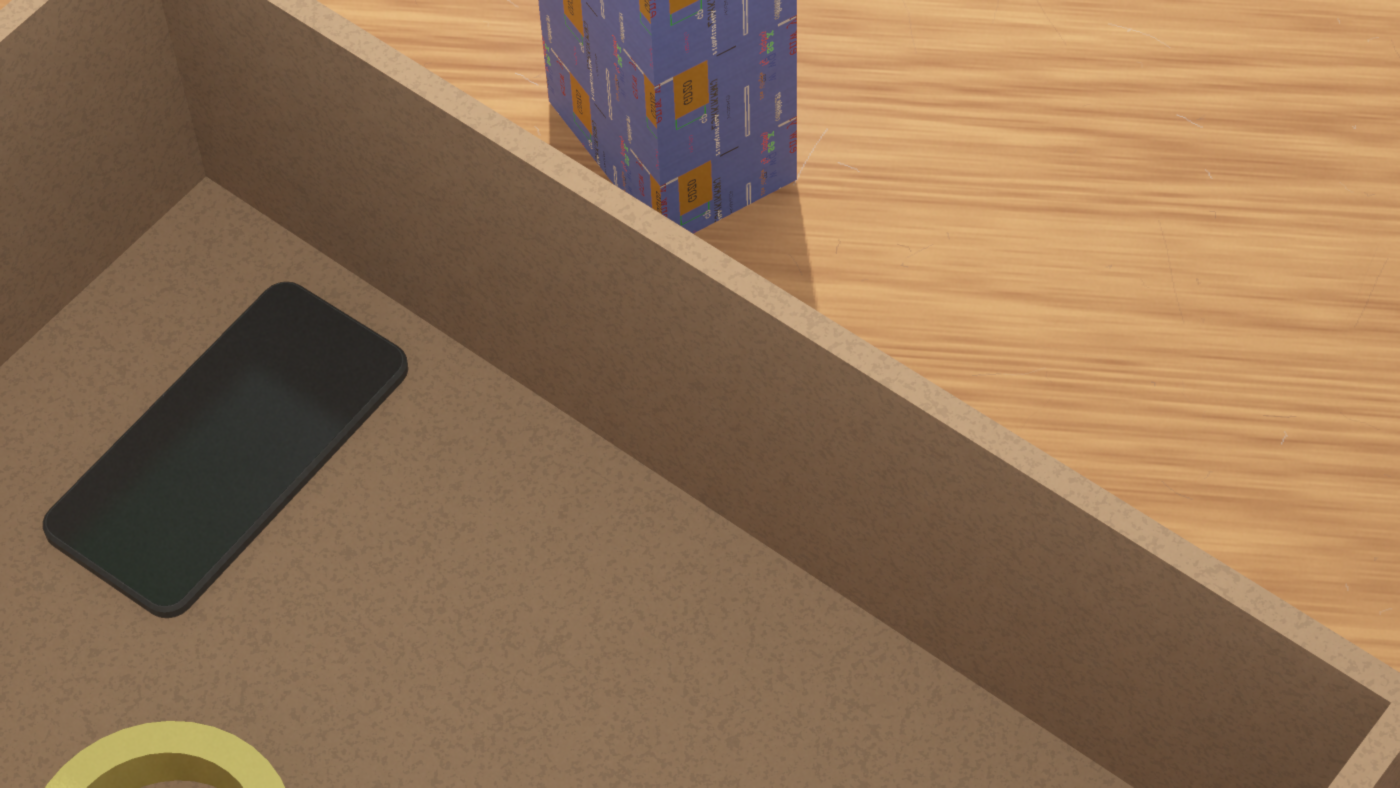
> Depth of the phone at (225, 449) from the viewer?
Approximately 1.29 m
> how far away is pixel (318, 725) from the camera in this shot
Approximately 1.23 m
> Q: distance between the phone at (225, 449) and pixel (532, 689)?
Approximately 0.17 m
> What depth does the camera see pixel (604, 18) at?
Approximately 1.28 m
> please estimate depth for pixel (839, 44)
Approximately 1.42 m
